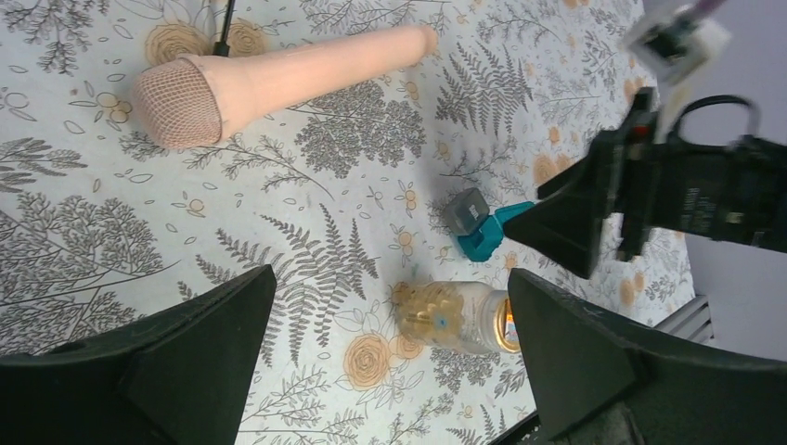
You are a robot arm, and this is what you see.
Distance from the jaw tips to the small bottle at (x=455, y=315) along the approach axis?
approx. 0.043 metres
